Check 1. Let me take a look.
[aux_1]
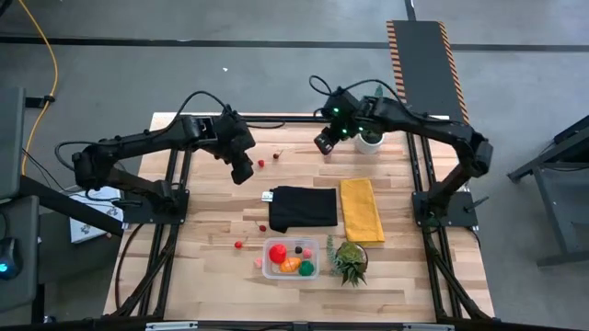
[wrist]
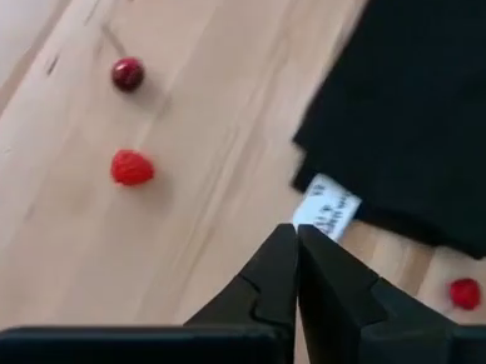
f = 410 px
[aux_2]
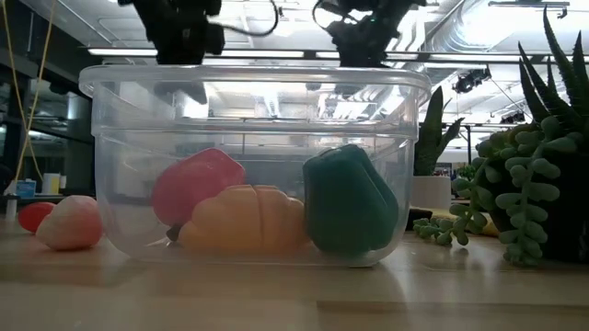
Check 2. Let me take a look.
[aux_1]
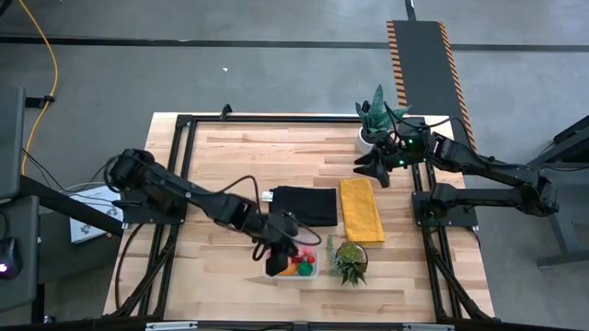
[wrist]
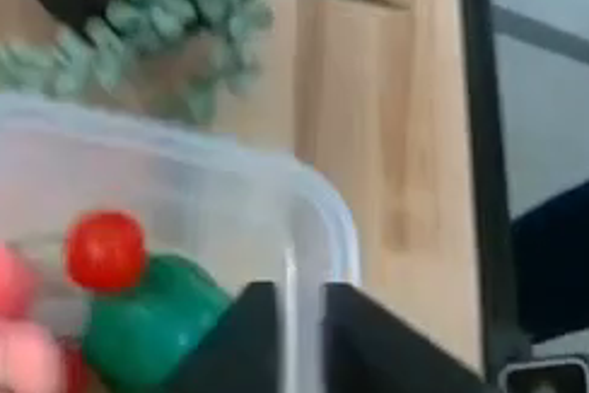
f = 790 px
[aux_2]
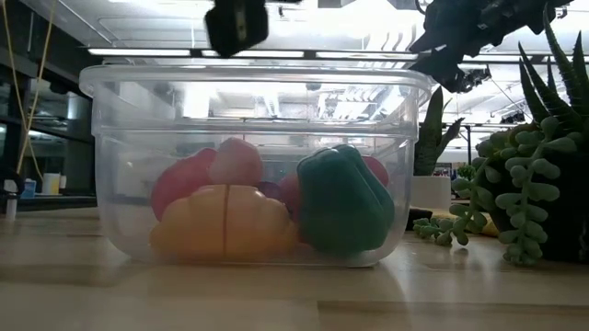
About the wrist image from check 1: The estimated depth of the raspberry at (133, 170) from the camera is 251 mm.
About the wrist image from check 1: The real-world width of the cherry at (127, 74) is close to 21 mm.
